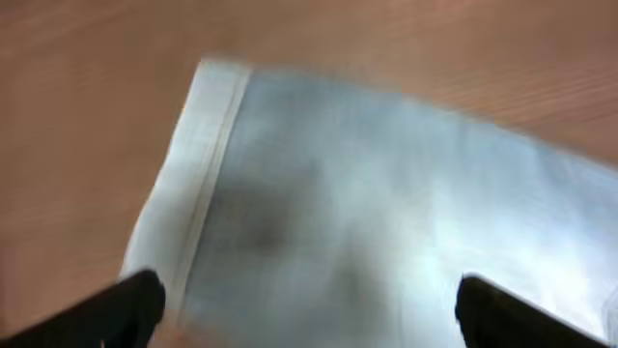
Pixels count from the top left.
How far is point (549, 91) away from the cuffed hem located at (193, 174), in centimetres? Answer in a sentence. Answer: The estimated distance from the cuffed hem located at (193, 174) to point (549, 91) is 25.7 centimeters.
i need the depth for the cuffed hem located at (193, 174)
[centimetres] Answer in a sentence. Answer: Relative to the camera, the cuffed hem located at (193, 174) sits at a depth of 22.1 centimeters.
depth from camera for point (549, 91)
[centimetres] Tell me briefly. Answer: The range from the camera to point (549, 91) is 21.7 centimeters.
Say whether point (98, 269) is located less than 30 centimeters from the camera that shot this. Answer: yes
Compute the depth of point (330, 37) in camera coordinates. [centimetres] Tell me briefly. Answer: Along the camera's viewing axis, point (330, 37) is 21.9 centimeters out.
Tell me the distance from the camera to point (348, 167). [centimetres] Tell me briefly. Answer: Along the camera's viewing axis, point (348, 167) is 22.0 centimeters out.
What is the distance between the camera and point (546, 168), in centimetres? Tell me briefly. Answer: The z-distance from the camera to point (546, 168) is 21.8 centimeters.
